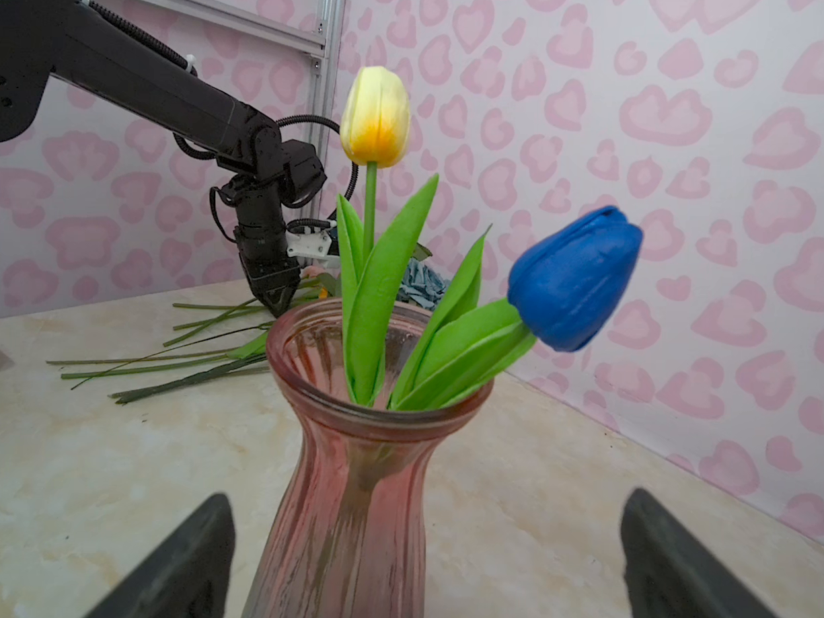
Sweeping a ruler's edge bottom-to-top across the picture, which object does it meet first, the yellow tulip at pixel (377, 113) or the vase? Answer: the vase
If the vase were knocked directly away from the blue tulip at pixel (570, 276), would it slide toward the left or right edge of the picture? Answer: left
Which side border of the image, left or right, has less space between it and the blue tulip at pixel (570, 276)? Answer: right
